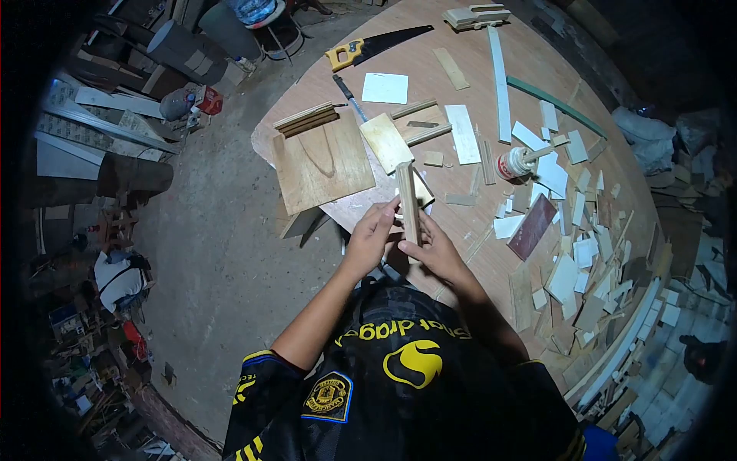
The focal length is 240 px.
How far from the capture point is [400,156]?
0.638 meters

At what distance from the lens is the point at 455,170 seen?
65.5 centimetres

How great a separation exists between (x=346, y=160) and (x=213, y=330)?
6.373 ft

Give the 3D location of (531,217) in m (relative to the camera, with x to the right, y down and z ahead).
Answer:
(0.479, -0.068, 0.641)

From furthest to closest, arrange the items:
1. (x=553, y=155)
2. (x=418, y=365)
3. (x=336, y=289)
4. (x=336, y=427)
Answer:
1. (x=553, y=155)
2. (x=336, y=289)
3. (x=418, y=365)
4. (x=336, y=427)

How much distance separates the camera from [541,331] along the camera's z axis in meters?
0.696

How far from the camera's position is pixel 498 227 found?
0.670m

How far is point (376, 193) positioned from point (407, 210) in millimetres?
307

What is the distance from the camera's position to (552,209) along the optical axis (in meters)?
0.640

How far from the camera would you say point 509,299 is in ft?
2.234

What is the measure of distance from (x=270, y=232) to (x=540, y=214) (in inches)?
59.84

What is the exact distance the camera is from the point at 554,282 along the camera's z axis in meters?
0.635

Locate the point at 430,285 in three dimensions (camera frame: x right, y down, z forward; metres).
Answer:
(0.147, 0.141, 0.689)

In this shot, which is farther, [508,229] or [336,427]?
[508,229]

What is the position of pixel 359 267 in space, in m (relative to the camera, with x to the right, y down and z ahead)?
(-0.034, 0.045, 0.365)

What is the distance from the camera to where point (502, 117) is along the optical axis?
61.6 centimetres

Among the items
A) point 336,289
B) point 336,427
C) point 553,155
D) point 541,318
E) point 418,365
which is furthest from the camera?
point 541,318

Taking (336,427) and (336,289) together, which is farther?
(336,289)

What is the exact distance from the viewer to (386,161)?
63.8 centimetres

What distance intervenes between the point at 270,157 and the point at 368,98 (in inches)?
14.15

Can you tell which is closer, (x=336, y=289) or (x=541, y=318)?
(x=336, y=289)

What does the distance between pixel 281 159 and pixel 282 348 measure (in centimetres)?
55.0

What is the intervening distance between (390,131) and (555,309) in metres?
0.853
